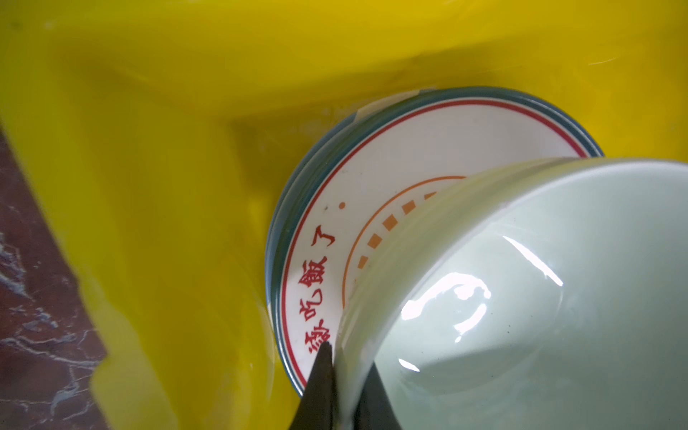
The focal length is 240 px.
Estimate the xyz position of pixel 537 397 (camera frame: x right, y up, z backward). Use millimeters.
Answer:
(102, -90, -127)

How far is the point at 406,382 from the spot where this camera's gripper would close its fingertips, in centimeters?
6.0

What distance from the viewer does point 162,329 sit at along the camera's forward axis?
0.06 m

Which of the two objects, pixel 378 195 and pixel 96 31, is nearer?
pixel 96 31

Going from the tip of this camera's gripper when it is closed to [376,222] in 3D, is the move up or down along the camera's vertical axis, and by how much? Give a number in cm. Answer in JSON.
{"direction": "up", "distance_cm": 4.6}

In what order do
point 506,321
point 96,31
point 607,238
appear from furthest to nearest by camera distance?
point 506,321
point 607,238
point 96,31

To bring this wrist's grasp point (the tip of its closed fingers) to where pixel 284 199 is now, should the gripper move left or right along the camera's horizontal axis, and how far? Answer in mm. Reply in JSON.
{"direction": "left", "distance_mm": 32}

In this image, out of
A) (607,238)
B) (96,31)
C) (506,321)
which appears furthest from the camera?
(506,321)

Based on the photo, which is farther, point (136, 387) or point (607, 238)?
point (607, 238)

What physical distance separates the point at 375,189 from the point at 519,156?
0.08m

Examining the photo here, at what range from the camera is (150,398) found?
62mm

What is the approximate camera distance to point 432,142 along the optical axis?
0.391ft

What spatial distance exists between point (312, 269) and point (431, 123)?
0.294 ft

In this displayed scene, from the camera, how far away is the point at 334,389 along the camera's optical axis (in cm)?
7.2

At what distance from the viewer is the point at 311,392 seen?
6.8cm

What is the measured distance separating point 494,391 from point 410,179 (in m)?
0.12

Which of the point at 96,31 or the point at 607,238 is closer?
the point at 96,31

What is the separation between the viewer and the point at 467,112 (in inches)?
4.48

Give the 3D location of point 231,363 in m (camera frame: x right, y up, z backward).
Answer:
(-0.044, -0.054, -0.093)

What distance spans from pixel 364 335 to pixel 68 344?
210mm

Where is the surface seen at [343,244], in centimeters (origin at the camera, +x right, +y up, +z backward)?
(0.0, -1.6, -13.2)

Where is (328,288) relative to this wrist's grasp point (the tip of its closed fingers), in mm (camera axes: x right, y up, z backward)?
(-8, 12, -41)

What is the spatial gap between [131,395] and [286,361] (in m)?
0.07

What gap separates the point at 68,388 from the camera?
0.16 meters

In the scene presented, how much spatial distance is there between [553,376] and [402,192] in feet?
0.39

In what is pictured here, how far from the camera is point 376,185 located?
0.12m

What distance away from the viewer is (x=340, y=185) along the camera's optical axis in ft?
0.38
